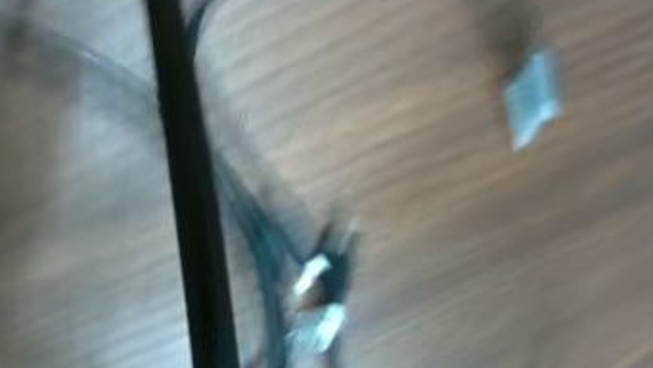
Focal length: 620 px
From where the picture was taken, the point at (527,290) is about 28 cm away.
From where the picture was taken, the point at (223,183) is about 21 cm away.
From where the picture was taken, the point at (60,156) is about 19 cm away.
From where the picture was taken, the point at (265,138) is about 22 cm away.
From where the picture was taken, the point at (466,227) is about 26 cm away.
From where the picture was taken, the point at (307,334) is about 24 cm away.
